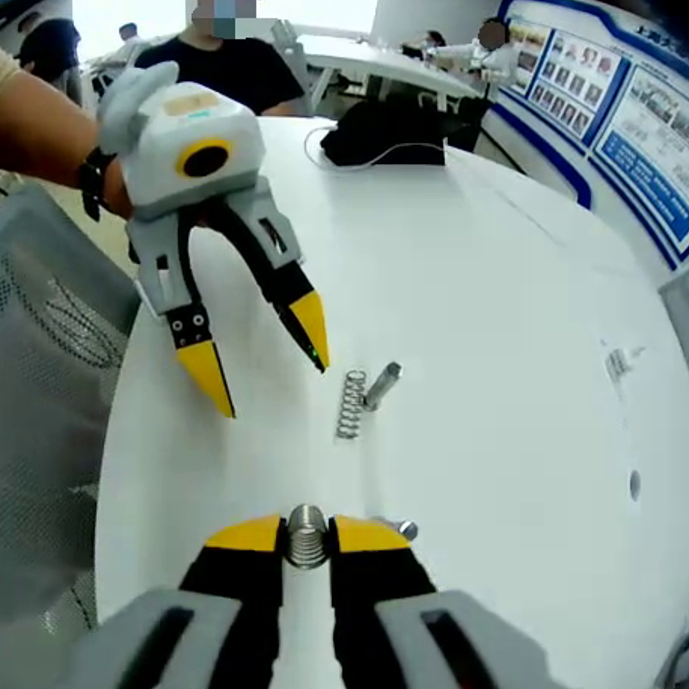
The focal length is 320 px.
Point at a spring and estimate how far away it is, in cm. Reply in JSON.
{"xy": [355, 383], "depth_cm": 24.6}
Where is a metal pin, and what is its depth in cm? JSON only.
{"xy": [391, 373], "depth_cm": 19.3}
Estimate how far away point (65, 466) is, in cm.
22.0
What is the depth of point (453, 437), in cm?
23.9
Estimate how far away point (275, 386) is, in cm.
24.4
